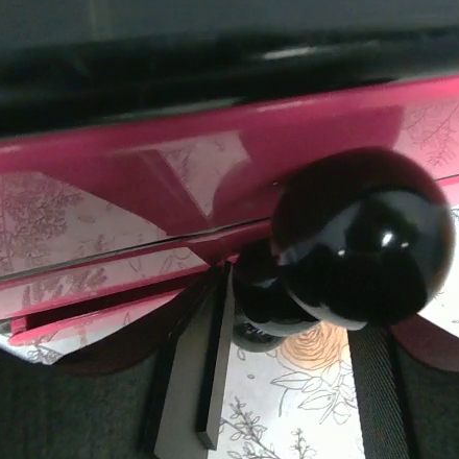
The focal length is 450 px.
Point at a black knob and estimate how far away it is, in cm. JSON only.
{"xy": [362, 221], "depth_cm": 6.6}
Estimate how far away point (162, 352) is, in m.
0.08
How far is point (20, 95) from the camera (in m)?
0.04
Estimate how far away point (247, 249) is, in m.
0.13
